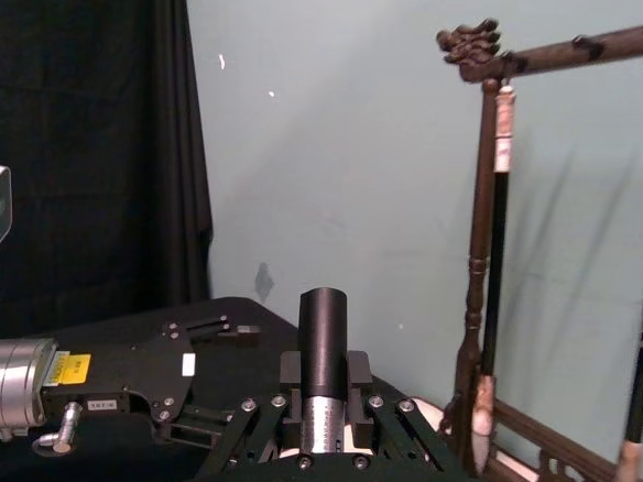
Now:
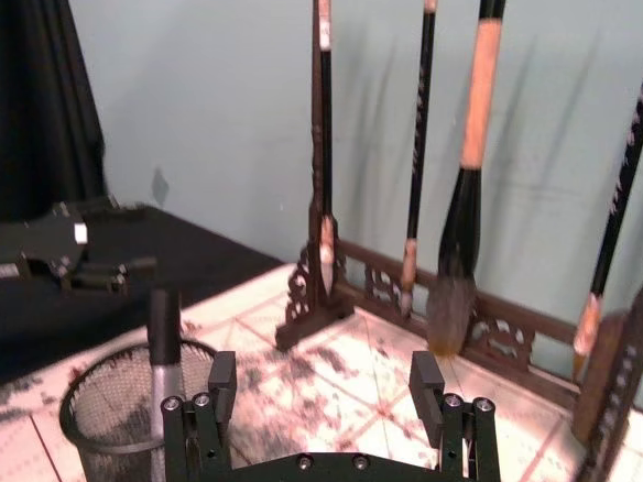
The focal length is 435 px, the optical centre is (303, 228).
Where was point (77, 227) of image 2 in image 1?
[186, 357]
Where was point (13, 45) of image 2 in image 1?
[146, 139]
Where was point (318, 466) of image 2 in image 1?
on the gripper
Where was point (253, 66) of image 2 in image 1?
[381, 171]
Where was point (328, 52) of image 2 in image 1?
[504, 175]
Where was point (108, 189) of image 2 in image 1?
[210, 276]
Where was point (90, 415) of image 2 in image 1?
out of view
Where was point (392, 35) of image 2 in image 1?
[566, 149]
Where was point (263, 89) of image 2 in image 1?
[391, 196]
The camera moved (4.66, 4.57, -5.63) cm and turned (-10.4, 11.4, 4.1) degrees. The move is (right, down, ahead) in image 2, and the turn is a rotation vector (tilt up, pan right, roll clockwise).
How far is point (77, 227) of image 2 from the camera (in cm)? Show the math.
Same point in image 1: (186, 357)
Lens distortion: small
Corrected for the turn = (186, 357) rotated by (10.4, -11.4, -4.1) degrees = (101, 292)
Shift in y = 292 − 227 = 65 px
Pixels from centre = 292 − 228 = 64 px
Depth = (focal length × move down − pixels from centre × move ahead) / shift = (435 × 4.57 − 64 × (-5.63)) / 65 = (1987.95 − (-360.32)) / 65 = 2348.27 / 65 = 36.1 cm
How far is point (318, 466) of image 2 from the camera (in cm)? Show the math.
Same point in image 1: it moves with the camera, so can't triangulate
Depth ≈ 10.2 cm
